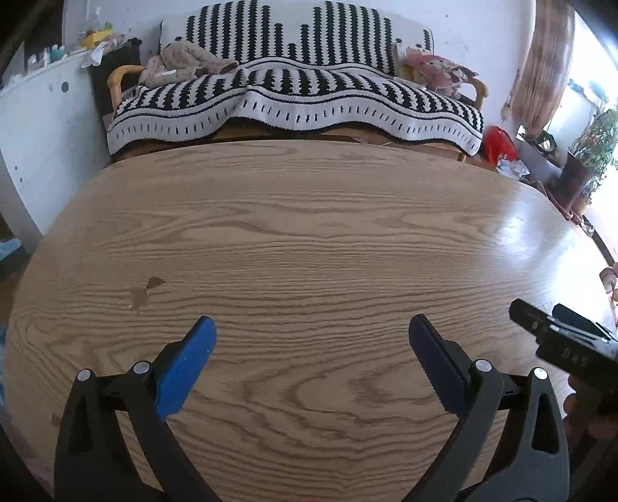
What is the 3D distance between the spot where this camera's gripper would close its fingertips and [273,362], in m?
0.06

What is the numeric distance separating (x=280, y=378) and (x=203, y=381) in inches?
2.24

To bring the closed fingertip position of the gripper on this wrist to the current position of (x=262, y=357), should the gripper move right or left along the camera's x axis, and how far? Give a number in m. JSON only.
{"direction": "left", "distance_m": 0.034}

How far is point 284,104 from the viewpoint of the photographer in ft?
2.26

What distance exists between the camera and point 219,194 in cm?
27.3

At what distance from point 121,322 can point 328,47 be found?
1401mm

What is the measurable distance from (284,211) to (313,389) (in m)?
0.18

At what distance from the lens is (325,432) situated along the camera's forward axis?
0.412 ft

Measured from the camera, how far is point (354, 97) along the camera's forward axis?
0.71 metres

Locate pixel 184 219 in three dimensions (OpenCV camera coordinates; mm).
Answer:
(-142, -35, 241)

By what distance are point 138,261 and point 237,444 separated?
0.20 metres

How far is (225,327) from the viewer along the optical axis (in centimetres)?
17.0

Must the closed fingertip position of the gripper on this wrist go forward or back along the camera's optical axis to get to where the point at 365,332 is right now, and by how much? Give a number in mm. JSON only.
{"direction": "forward", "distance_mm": 46}

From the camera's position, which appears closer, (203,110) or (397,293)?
(397,293)

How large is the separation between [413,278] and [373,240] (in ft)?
0.19

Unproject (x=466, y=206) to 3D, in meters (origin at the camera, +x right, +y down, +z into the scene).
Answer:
(0.241, -0.068, 0.305)

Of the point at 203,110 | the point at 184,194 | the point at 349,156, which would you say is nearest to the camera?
the point at 184,194

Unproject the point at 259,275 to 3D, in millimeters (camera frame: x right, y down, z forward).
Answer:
(-44, 22, 204)

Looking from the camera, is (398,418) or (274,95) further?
(274,95)

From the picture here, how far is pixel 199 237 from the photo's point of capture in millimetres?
226

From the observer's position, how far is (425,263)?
226mm

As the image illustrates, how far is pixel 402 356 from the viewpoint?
16.3 centimetres

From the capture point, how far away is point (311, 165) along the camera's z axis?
1.071ft

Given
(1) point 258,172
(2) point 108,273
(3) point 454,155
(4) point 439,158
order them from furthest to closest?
(3) point 454,155
(4) point 439,158
(1) point 258,172
(2) point 108,273

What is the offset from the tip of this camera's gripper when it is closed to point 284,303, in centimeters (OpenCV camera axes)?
(-2.0, 0.8, 5.8)

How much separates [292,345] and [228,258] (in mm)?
100
